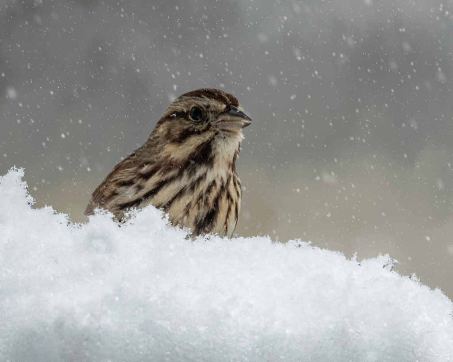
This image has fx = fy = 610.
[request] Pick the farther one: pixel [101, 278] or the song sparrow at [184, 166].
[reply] song sparrow at [184, 166]
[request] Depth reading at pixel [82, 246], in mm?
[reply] 135
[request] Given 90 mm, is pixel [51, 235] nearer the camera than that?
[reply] no
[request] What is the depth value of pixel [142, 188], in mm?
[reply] 213
